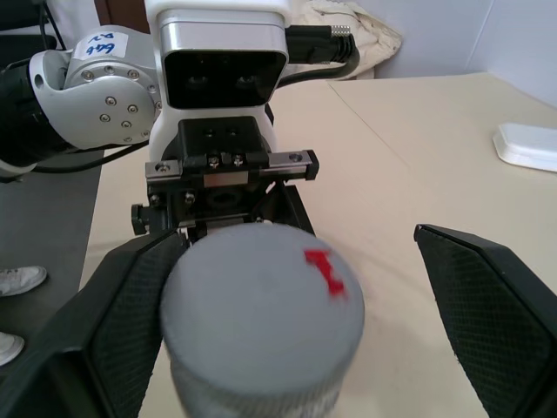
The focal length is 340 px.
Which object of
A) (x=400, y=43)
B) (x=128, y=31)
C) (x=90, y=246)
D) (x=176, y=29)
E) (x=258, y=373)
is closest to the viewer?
(x=258, y=373)

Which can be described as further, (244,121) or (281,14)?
(244,121)

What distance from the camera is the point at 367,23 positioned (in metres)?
1.104

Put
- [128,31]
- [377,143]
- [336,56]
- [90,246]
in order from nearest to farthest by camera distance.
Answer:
[336,56] < [128,31] < [90,246] < [377,143]

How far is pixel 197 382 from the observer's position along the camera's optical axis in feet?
0.224

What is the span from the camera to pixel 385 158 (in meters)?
0.495

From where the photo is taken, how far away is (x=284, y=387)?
0.215 feet

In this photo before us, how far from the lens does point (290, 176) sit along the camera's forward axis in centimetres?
16.0

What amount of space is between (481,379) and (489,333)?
0.036 ft

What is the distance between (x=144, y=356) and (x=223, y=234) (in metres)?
0.035

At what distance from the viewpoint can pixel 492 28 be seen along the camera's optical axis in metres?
0.800

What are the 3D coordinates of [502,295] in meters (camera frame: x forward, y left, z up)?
(0.065, -0.044, -0.017)

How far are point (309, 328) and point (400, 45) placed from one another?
1.240 metres

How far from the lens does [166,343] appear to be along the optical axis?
0.074 m

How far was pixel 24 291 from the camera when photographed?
3.582 feet

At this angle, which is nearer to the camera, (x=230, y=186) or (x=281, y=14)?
(x=281, y=14)

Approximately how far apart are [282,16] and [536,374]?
117mm

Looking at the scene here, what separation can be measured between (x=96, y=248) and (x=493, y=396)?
0.357 metres

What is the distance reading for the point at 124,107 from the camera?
0.203 metres

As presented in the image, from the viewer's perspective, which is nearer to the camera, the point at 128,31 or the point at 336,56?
the point at 336,56

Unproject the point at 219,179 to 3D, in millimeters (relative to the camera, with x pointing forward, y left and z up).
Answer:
(148, 23, 11)

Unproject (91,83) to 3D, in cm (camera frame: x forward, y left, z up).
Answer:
(19.3, 10.2, 6.9)

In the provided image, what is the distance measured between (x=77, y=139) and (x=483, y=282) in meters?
0.226
